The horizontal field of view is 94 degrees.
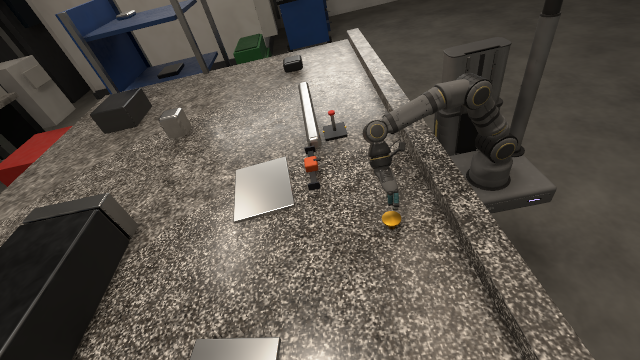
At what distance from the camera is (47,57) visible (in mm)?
4916

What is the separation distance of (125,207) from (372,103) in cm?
119.9

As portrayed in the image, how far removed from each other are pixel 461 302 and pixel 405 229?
24.4 cm

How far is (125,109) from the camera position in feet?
5.70

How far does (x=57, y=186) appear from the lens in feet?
4.81

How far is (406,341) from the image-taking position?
2.162ft

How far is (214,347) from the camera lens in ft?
2.35

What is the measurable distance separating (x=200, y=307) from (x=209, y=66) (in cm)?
229.1

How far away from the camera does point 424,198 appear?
3.132ft

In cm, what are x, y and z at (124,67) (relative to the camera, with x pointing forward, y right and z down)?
(257.1, -169.2, -97.3)

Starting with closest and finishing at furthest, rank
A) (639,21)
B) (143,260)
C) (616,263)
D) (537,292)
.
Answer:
(537,292) < (143,260) < (616,263) < (639,21)

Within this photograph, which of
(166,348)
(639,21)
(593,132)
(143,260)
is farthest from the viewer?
(639,21)

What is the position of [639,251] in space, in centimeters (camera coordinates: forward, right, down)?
(153.8, 165.4, 37.0)

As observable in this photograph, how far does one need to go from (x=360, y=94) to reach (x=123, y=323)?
1362mm

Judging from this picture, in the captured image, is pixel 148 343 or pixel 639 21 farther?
pixel 639 21

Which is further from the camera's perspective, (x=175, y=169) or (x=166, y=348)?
(x=175, y=169)

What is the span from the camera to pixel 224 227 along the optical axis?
1.03 m

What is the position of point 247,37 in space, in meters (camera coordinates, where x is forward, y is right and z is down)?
(4.510, -1.101, -2.163)

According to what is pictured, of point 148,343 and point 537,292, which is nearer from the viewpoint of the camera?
point 537,292

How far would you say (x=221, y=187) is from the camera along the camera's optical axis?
47.41 inches

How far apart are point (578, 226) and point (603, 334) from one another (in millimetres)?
620

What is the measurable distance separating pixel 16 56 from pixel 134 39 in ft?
12.28

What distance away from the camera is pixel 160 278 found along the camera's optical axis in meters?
0.92
